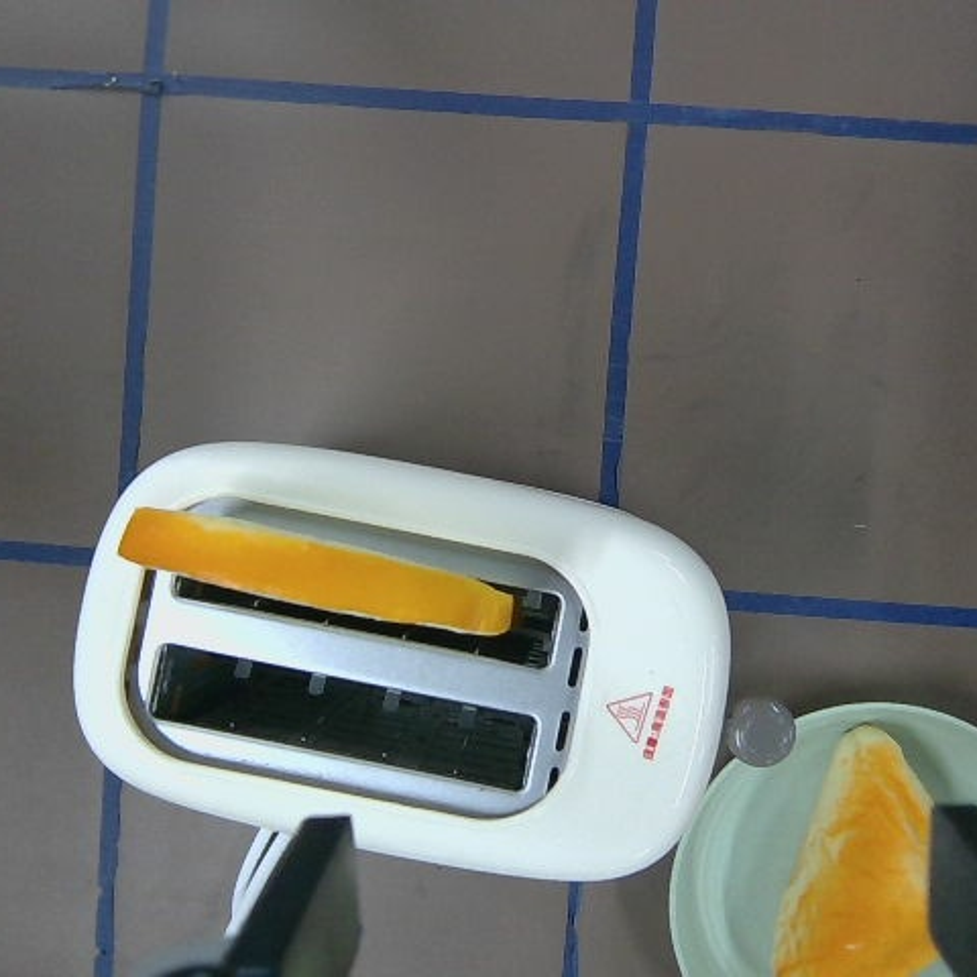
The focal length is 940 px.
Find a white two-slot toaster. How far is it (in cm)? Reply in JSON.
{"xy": [546, 752], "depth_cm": 31.5}
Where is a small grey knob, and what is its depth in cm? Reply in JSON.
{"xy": [758, 727], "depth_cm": 32.6}
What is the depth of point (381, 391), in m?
0.47
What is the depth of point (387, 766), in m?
0.32
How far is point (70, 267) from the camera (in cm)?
47.2
